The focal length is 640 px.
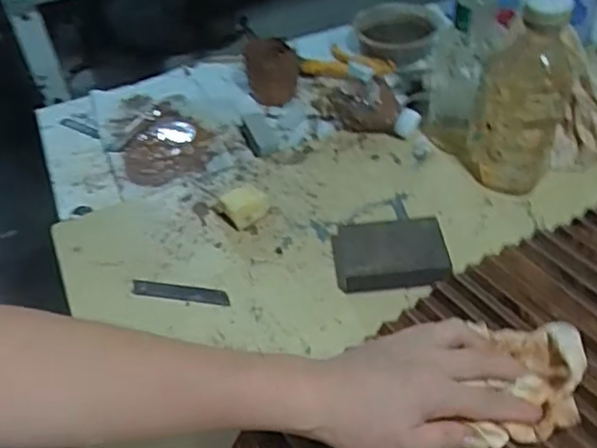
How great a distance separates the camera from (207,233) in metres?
0.655

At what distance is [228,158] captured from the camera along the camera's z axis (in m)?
0.742

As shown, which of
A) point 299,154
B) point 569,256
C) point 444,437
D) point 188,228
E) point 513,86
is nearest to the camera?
point 444,437

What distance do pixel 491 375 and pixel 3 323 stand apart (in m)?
0.305

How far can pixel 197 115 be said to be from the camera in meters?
0.823

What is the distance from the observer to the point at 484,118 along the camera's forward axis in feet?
2.131

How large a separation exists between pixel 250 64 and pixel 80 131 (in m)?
0.246

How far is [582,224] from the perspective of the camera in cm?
55.9

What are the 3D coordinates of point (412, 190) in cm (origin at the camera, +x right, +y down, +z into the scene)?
(12.1, -3.5, 67.3)

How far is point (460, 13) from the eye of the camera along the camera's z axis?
2.028 feet

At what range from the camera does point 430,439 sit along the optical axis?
40.0cm

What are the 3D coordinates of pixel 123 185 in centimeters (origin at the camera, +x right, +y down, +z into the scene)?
(-20.6, -4.5, 74.8)

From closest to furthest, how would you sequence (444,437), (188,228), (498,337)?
(444,437) → (498,337) → (188,228)

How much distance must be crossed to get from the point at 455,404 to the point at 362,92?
1.511 ft

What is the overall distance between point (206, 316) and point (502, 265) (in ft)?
0.878

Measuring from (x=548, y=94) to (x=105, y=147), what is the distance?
0.525 metres

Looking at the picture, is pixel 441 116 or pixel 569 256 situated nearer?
pixel 569 256

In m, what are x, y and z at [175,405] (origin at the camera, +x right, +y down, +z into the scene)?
(-0.072, 0.106, 0.372)

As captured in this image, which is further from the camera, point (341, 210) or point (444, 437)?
point (341, 210)

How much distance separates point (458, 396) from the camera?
40.6cm

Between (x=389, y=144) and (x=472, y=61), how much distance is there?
139mm

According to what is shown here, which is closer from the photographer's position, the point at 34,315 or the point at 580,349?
the point at 34,315

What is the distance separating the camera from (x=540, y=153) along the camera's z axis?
63.0 centimetres
